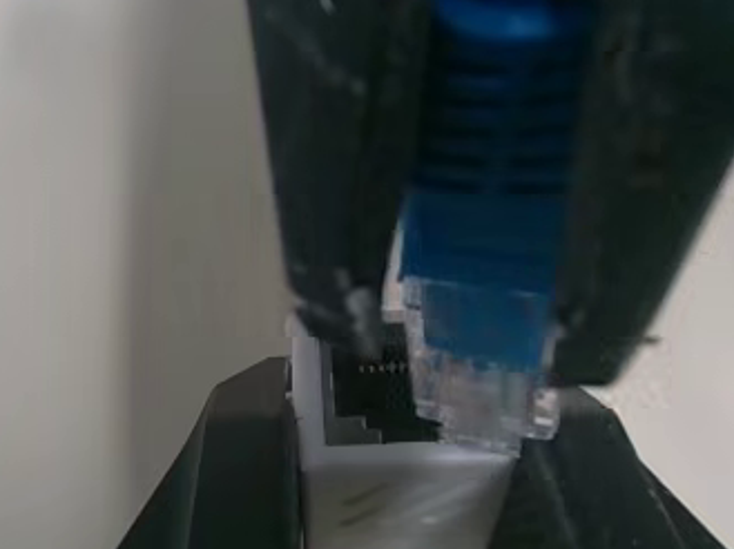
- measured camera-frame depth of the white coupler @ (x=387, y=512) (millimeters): 80
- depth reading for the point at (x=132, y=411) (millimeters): 118
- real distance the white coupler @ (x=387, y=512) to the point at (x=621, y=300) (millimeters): 34
